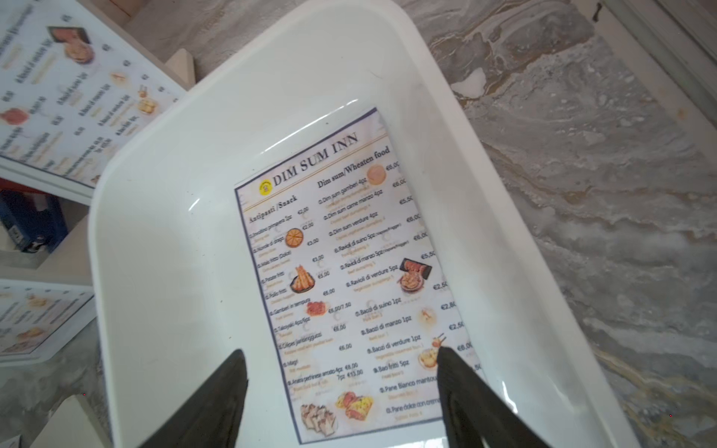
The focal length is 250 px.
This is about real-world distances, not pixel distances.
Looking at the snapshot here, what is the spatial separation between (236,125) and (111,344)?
0.540 feet

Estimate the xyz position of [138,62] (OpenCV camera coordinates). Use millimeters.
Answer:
(-148, -107, 181)

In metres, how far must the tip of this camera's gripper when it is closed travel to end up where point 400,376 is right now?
0.096

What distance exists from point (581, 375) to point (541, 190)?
97mm

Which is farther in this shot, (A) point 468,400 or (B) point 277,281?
(B) point 277,281

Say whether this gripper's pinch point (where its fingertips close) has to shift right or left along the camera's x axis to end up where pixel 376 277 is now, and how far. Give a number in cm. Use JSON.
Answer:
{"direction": "right", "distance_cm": 2.3}

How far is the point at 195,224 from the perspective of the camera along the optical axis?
0.246 meters

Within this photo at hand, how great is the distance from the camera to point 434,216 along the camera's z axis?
16.6 cm

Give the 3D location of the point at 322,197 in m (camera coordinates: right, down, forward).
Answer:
(-0.017, -0.017, 0.198)

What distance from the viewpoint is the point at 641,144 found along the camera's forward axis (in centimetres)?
13.6

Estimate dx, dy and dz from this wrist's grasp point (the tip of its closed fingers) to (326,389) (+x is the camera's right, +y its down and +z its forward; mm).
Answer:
(-14, 67, 92)

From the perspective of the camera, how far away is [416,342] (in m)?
0.167

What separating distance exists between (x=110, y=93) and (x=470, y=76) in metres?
0.264

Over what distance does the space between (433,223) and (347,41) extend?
0.381 ft

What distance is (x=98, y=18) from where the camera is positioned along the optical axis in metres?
0.158

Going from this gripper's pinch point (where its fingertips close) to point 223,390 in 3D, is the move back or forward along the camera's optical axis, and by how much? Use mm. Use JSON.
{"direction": "back", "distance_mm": 19}

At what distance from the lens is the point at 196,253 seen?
0.239 m

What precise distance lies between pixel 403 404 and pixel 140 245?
0.228 m

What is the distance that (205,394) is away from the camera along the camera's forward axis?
72 mm

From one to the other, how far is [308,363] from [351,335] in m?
0.042

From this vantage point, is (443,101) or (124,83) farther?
(124,83)

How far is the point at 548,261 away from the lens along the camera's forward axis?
0.145m

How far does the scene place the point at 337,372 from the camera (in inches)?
7.27

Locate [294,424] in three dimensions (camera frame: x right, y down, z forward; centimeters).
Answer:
(-3.8, 14.7, 19.4)

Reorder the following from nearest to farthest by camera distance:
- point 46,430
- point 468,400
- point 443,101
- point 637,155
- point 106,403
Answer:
point 468,400
point 443,101
point 637,155
point 106,403
point 46,430

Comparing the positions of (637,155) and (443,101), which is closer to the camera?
(443,101)

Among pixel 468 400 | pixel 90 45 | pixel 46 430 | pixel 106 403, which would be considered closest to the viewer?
pixel 468 400
